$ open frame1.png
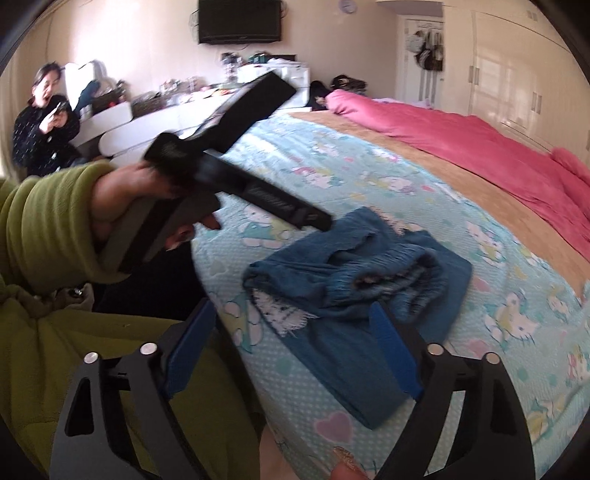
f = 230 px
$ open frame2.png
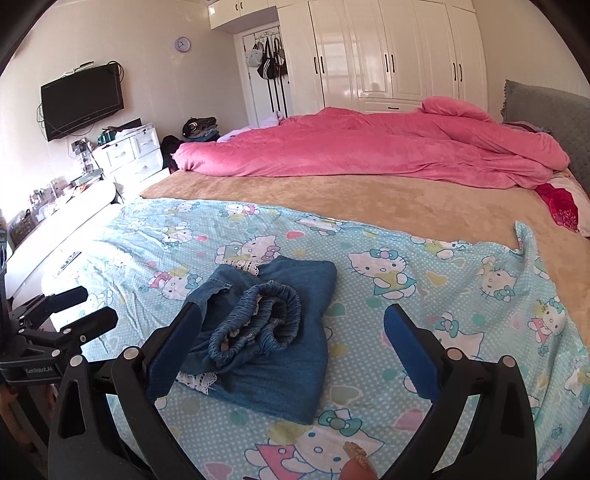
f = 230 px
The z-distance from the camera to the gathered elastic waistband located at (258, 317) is 23.7 centimeters.
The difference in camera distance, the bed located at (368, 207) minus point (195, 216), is -8.1 centimeters.
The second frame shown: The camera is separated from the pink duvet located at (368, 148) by 65.9 centimeters.
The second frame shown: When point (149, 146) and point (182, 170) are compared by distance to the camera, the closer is point (182, 170).
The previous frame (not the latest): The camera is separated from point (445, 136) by 61.3 centimeters.
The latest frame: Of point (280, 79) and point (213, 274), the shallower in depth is point (213, 274).
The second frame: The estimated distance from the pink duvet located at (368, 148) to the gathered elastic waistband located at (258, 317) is 64.0 centimeters.
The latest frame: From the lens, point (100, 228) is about 63.2 centimeters away.
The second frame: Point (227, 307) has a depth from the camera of 25.9 centimeters.
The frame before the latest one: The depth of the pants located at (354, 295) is 17.2 centimeters.
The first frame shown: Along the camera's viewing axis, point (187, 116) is 127.2 centimeters out.
